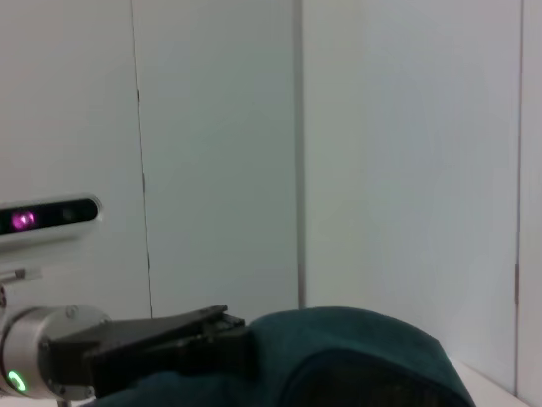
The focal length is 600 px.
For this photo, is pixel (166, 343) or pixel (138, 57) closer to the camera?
pixel (166, 343)
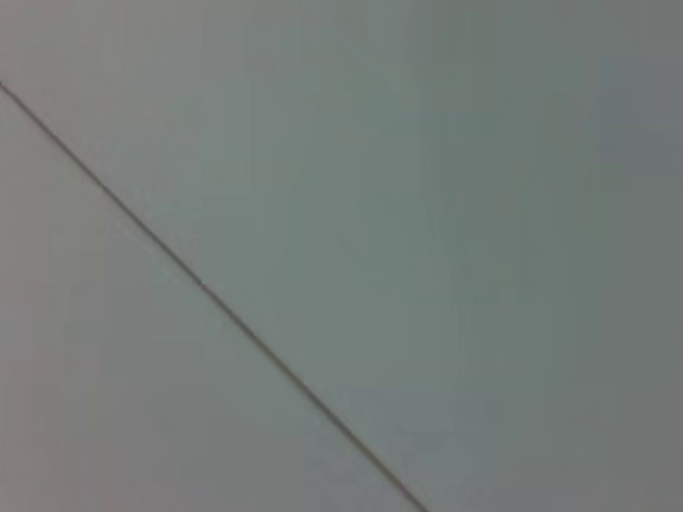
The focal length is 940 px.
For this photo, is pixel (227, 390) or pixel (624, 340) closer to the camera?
pixel (624, 340)
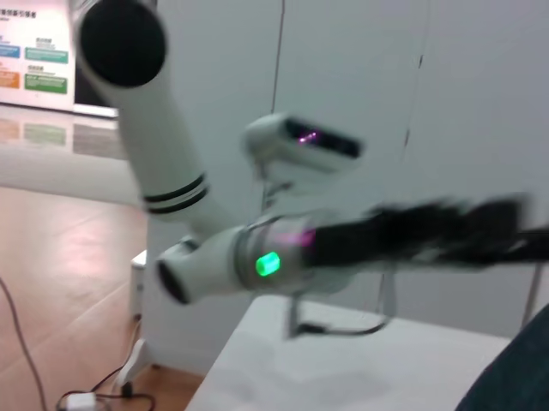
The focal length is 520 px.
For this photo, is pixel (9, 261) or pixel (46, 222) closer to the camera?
pixel (9, 261)
